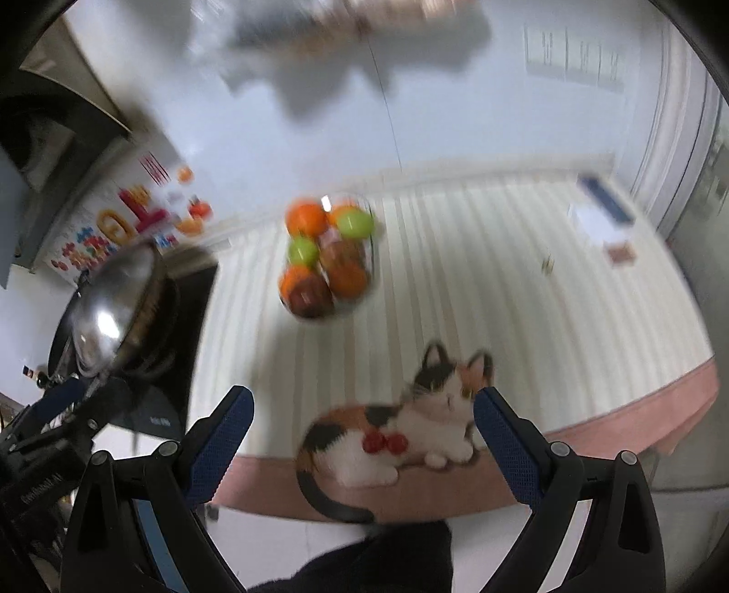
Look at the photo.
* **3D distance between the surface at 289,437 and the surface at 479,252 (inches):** 16.2
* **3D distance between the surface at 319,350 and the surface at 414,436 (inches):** 7.5
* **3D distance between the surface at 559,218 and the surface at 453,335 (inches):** 12.9
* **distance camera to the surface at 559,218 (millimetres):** 415
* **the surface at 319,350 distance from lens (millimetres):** 420
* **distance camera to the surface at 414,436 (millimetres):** 326
